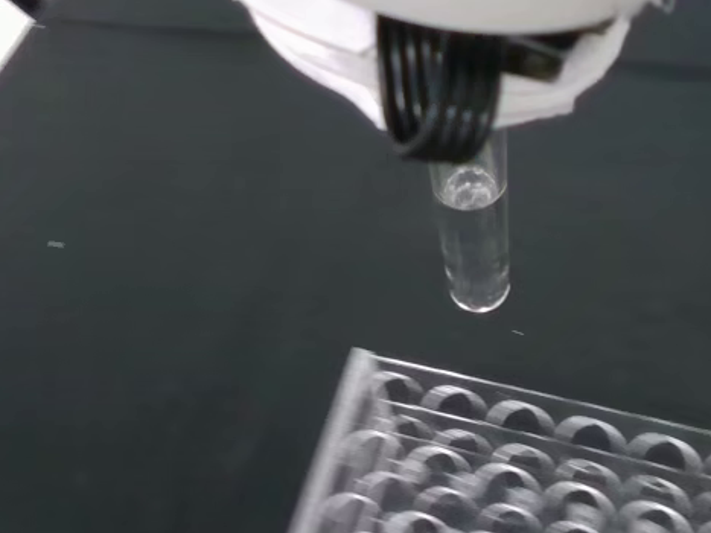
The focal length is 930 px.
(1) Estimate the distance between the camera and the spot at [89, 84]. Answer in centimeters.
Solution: approx. 57.3 centimeters
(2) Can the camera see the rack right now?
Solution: yes
